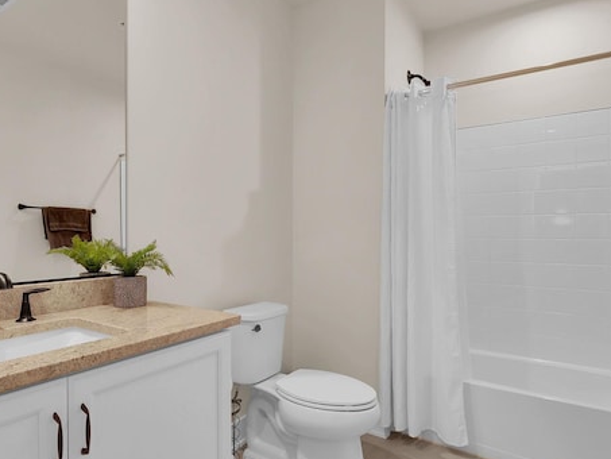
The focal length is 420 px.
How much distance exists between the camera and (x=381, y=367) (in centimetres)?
243

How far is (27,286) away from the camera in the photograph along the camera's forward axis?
1.33m

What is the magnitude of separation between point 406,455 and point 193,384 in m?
1.55

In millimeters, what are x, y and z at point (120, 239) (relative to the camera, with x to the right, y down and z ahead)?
(-735, 40, 1619)

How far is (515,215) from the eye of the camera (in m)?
2.96

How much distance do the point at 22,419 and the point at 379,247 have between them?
196 cm

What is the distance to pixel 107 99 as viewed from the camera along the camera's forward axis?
157cm

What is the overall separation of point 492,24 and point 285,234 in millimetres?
1984

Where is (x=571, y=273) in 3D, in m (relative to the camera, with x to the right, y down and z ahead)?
(1.62, 0.27, 2.80)

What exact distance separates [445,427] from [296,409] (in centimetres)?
93

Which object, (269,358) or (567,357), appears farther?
(567,357)

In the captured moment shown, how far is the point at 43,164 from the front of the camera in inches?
54.3

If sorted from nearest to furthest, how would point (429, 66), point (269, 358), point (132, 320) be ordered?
point (132, 320) → point (269, 358) → point (429, 66)

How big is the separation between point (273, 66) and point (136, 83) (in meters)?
1.09

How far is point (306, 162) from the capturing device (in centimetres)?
270

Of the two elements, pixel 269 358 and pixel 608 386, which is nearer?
pixel 269 358

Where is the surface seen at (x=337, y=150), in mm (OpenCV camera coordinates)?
(187, -479, 2603)

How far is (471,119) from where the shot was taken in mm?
3091

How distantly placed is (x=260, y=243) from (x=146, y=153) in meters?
0.93

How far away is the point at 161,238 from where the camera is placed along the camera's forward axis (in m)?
1.79

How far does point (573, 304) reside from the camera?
2793 millimetres

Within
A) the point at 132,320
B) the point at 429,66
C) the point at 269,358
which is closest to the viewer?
the point at 132,320
